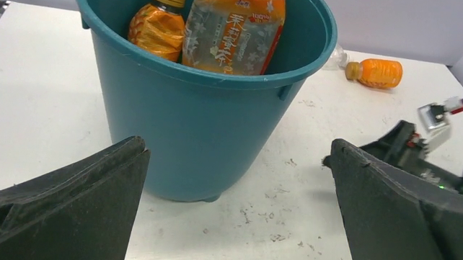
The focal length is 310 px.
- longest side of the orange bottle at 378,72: 12.5 centimetres
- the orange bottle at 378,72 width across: 6.6 centimetres
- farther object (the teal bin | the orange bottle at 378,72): the orange bottle
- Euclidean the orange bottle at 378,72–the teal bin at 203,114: 56.1 centimetres
